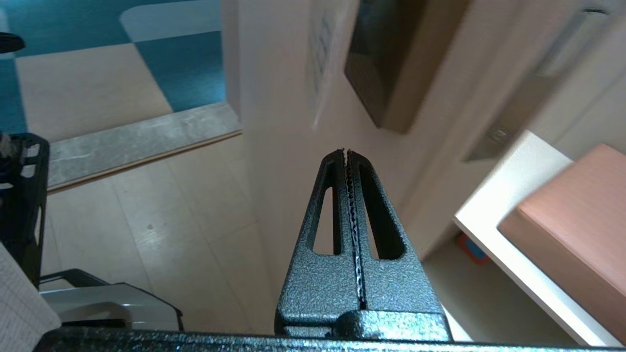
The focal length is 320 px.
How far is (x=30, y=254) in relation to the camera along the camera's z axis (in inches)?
17.55

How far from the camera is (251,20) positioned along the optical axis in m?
0.785

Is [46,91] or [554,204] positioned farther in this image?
[46,91]

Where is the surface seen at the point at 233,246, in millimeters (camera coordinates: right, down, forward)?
(-271, 230, 1058)

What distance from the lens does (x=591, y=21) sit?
0.124 metres

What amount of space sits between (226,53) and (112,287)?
96.5cm

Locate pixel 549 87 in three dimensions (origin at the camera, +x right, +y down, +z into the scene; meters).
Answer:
(0.113, -0.043, 0.149)

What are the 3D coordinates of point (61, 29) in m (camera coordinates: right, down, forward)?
(-1.406, -0.826, 1.752)

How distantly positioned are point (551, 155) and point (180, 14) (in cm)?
217.6

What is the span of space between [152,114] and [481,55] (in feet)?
4.958

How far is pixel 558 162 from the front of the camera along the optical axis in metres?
0.854

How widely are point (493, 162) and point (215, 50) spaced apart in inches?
75.10

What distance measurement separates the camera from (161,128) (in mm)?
1346

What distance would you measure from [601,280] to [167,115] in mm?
1506

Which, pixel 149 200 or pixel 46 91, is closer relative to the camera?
pixel 149 200

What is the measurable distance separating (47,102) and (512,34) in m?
1.785

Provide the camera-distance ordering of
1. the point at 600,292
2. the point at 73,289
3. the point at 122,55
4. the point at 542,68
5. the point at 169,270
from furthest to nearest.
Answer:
1. the point at 122,55
2. the point at 169,270
3. the point at 73,289
4. the point at 600,292
5. the point at 542,68

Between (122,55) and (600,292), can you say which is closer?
(600,292)

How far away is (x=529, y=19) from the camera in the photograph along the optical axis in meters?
0.125

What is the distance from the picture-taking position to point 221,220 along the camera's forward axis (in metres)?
1.116

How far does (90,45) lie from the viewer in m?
1.699

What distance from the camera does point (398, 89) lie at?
17.2 cm

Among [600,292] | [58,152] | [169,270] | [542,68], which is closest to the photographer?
[542,68]
